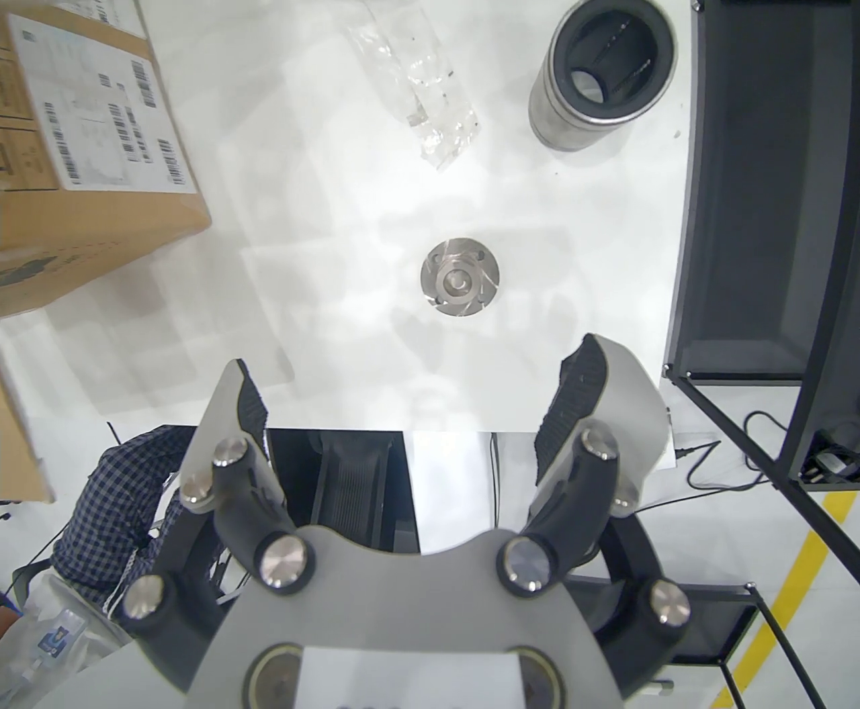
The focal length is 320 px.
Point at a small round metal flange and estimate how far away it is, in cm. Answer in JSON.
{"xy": [459, 277], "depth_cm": 23.4}
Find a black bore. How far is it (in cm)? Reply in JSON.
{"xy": [600, 74], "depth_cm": 16.7}
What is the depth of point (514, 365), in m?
0.251
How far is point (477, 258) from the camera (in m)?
0.226
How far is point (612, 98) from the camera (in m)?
0.165
